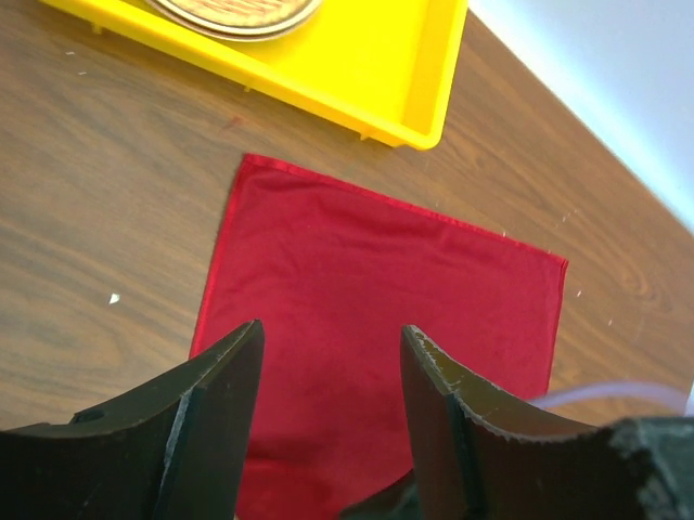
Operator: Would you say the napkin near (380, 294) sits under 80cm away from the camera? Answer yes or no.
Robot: Yes
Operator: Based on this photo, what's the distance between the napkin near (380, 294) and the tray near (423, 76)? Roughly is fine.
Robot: Roughly 24cm
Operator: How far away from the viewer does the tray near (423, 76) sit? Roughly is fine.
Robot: Roughly 45cm
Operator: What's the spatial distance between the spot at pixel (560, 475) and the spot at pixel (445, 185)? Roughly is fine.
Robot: Roughly 48cm
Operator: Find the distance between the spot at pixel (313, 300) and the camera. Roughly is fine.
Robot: Roughly 43cm
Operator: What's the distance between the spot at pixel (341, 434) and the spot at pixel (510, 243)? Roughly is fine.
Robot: Roughly 32cm
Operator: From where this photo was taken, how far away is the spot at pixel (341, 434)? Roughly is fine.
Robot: Roughly 45cm
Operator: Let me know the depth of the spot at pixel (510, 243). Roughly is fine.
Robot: Roughly 55cm
